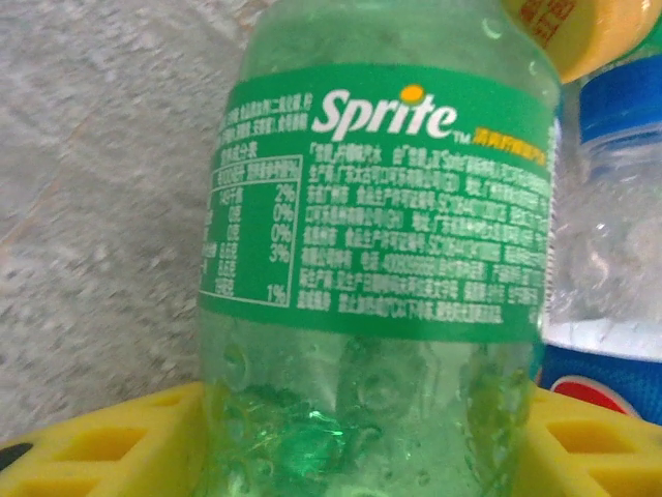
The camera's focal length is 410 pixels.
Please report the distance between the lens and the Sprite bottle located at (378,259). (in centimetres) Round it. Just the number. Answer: 5
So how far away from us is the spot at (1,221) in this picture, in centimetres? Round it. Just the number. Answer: 8
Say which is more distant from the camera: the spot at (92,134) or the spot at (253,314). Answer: spot at (92,134)
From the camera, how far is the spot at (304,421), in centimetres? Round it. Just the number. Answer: 5
